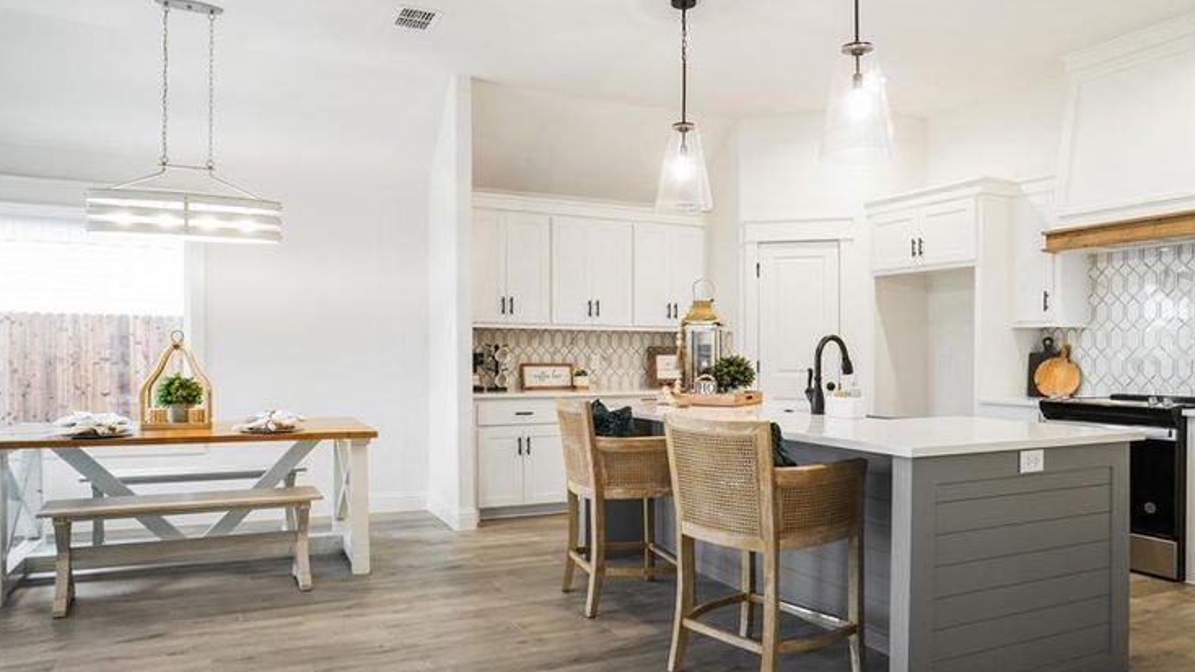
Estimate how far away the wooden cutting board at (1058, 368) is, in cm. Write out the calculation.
Edge pixels: (1064, 344), (1064, 399)
Actual size ~ 34.0 cm
Size in pixels = 399 - 344 = 55 px
Focal length ~ 860 px
Distance = focal length * actual size / size in pixels = 860 * 34.0 / 55 = 531.6 cm
